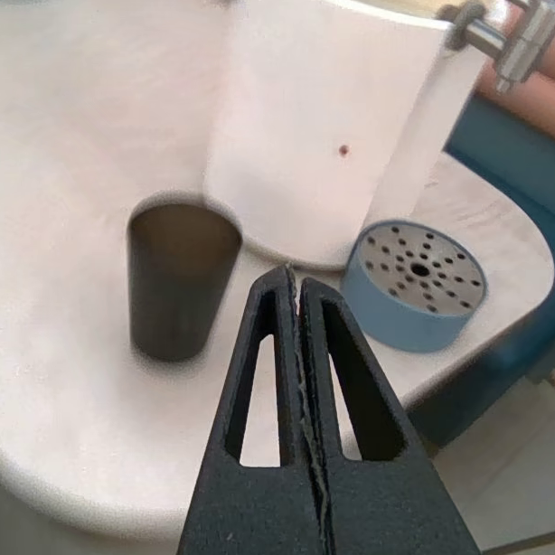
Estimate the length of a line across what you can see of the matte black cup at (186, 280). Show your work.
Physical size: about 7.0 cm
Edge pixels: (129, 260), (223, 293)
Size in pixels = sqrt((223 - 129)^2 + (293 - 260)^2) = 100 px
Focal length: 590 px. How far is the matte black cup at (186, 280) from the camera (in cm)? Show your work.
Depth = focal length * physical size / size in pixels = 590 * 7.0 / 100 = 41.3 cm
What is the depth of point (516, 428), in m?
1.47
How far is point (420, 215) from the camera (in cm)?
71.4
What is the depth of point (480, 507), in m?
1.31
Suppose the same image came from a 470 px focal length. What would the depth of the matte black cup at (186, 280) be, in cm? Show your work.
Depth = focal length * physical size / size in pixels = 470 * 7.0 / 100 = 32.9 cm
